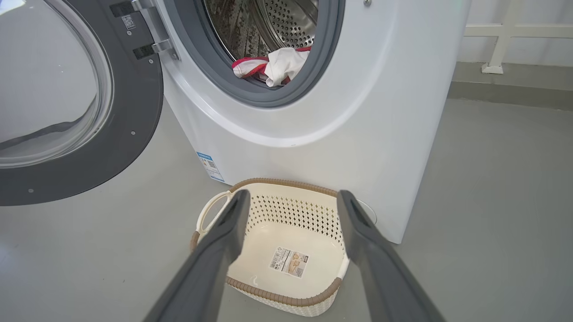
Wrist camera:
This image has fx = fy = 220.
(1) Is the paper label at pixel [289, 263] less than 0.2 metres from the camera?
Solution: No.
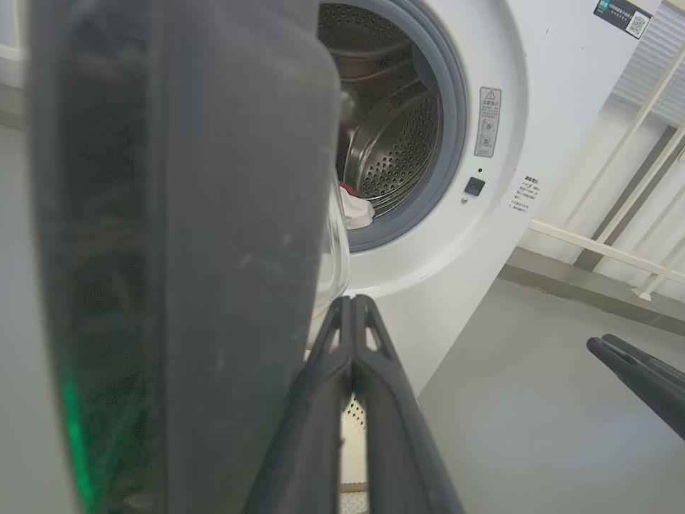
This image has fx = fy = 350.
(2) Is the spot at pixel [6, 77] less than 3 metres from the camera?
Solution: Yes.
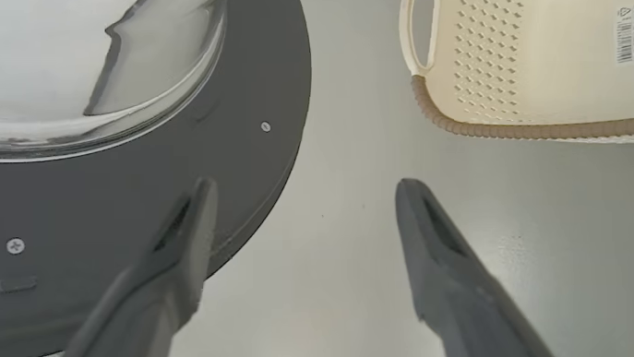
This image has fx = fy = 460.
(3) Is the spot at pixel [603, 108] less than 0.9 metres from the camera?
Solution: Yes.
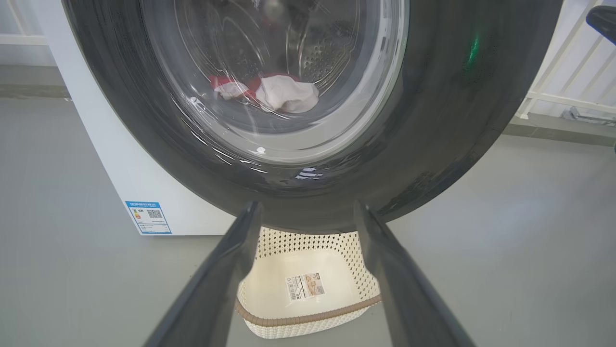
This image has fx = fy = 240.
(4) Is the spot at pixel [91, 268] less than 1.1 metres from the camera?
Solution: Yes.
